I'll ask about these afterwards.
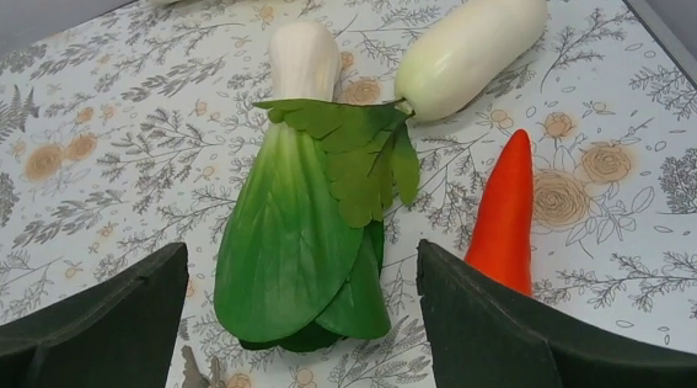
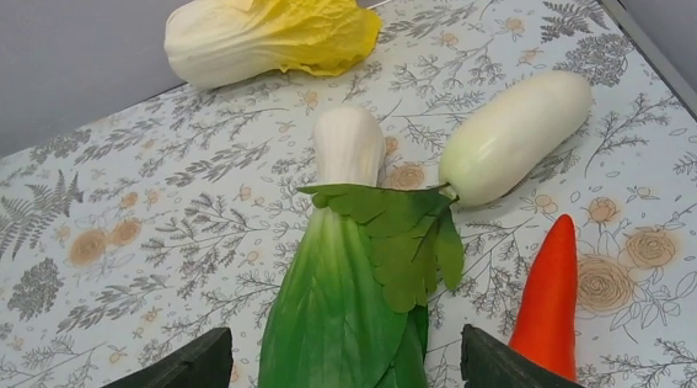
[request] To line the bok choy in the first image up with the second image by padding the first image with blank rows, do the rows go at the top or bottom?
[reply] top
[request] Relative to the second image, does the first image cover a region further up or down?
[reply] down
